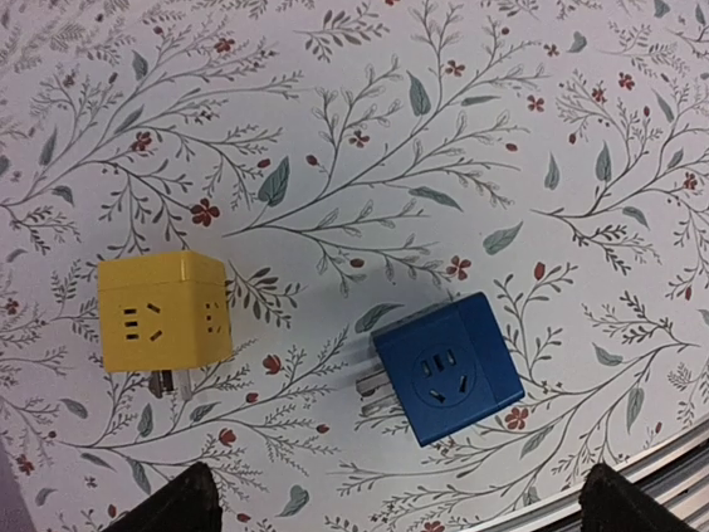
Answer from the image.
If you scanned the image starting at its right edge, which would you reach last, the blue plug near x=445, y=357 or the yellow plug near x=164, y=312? the yellow plug
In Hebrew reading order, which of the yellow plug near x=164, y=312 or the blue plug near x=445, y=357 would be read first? the blue plug
